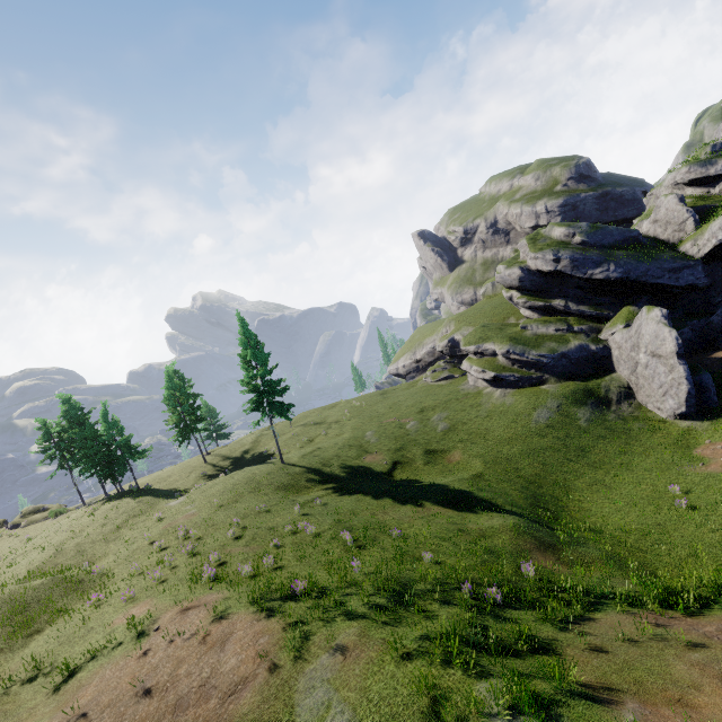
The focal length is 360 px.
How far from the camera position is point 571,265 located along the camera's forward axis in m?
36.4

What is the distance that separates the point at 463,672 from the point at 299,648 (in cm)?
517

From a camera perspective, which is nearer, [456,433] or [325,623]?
[325,623]

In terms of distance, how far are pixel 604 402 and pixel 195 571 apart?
3465 cm

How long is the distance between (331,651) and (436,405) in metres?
32.3

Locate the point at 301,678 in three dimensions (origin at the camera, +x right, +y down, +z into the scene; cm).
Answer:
(-171, 915, 1040)

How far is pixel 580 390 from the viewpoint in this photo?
34.0 m

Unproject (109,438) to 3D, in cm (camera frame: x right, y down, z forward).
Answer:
(-2766, 852, 3978)

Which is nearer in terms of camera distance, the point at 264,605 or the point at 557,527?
the point at 264,605

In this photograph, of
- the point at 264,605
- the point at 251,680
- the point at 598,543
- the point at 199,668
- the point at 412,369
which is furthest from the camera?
the point at 412,369

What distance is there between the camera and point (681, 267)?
32375 millimetres

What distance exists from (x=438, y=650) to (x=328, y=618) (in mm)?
4145

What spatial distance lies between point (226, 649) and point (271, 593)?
324 centimetres

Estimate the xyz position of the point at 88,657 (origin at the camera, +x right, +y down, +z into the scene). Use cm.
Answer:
(-1112, 1209, 1473)

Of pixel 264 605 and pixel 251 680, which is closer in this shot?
pixel 251 680

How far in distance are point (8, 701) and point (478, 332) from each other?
4440 cm

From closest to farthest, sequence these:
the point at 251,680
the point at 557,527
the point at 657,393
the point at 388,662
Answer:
the point at 388,662 < the point at 251,680 < the point at 557,527 < the point at 657,393

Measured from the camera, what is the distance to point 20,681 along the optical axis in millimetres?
14867

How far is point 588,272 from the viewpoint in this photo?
35625mm

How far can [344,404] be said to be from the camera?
54.8 m

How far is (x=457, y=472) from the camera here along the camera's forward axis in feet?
97.1

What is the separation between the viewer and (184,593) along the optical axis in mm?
17172

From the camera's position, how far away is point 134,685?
470 inches
